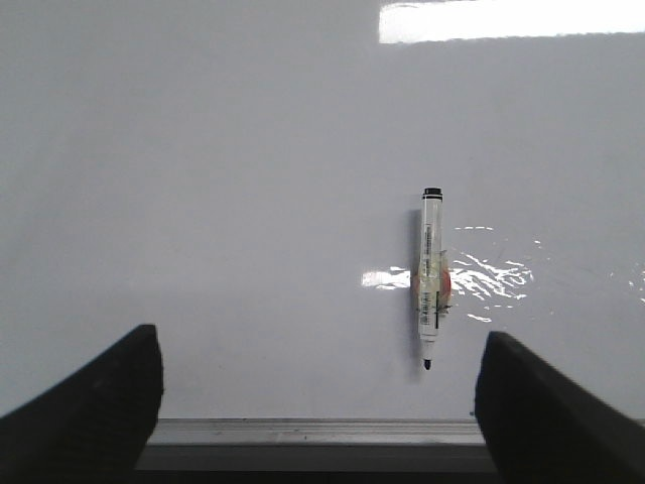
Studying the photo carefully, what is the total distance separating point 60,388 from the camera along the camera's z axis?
86mm

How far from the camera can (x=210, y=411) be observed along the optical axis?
1.285ft

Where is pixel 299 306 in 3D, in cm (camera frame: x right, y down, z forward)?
(-1.9, 6.8, 40.2)

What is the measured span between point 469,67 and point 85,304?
376 mm

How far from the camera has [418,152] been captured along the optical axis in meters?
0.418

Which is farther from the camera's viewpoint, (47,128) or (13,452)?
(47,128)

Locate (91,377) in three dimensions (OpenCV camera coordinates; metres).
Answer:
(-0.041, 0.027, 0.088)

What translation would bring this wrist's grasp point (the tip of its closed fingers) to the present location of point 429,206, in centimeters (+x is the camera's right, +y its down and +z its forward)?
(8.3, -4.5, 26.8)

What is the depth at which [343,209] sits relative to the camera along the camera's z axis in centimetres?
41.2

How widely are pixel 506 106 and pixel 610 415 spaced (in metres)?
0.380

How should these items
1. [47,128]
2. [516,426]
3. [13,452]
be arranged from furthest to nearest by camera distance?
[47,128]
[516,426]
[13,452]

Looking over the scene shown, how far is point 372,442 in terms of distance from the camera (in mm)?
383

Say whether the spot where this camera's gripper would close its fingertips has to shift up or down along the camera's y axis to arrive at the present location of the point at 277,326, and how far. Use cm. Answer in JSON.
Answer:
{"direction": "down", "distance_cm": 5.1}

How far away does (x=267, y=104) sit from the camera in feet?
1.402

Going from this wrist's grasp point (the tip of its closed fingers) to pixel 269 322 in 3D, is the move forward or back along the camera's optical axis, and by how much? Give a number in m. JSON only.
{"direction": "forward", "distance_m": 0.284}

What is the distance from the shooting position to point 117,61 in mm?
436

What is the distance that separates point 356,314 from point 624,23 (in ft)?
1.112

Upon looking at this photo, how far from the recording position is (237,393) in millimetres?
393

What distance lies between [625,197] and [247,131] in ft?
1.039

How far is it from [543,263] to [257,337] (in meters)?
0.238

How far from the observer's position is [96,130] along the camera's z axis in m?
0.427

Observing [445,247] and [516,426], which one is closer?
[516,426]

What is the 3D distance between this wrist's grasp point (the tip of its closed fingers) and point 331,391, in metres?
0.293

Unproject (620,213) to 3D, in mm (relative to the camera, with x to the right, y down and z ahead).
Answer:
(241, -7, 408)

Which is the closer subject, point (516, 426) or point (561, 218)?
point (516, 426)

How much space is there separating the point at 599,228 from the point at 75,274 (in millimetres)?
428

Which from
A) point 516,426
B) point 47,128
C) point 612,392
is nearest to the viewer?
point 516,426
